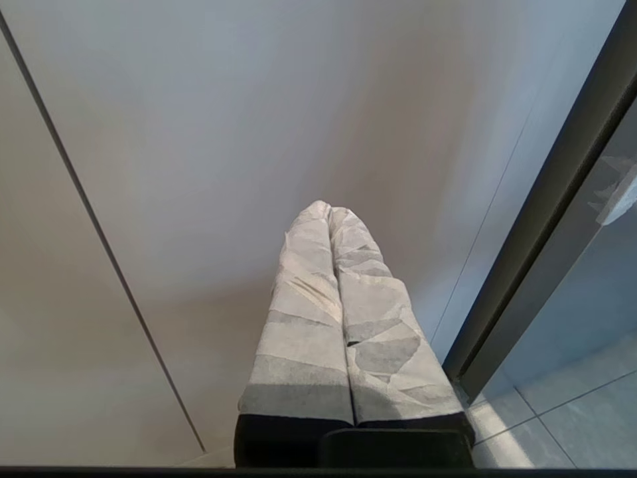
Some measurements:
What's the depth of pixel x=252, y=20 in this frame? approx. 11.7 inches
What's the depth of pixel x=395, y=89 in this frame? approx. 15.9 inches
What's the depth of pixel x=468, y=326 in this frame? approx. 38.7 inches
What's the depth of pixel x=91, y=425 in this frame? approx. 22.9 inches
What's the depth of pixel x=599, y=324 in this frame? approx. 38.7 inches
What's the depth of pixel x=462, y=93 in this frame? approx. 17.7 inches
